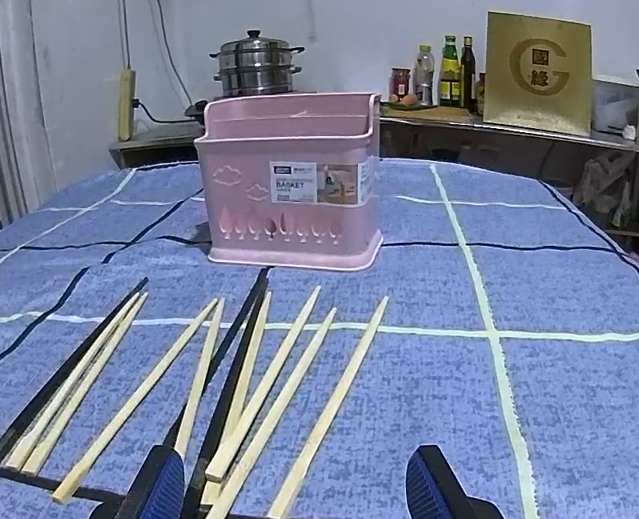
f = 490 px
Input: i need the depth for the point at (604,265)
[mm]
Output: 391 mm
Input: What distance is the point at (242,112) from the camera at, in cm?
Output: 46.5 cm
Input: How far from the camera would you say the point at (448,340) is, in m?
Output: 0.297 m
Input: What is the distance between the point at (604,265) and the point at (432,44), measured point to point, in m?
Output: 1.430 m
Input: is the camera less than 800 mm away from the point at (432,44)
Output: no
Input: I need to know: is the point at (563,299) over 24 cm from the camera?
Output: yes
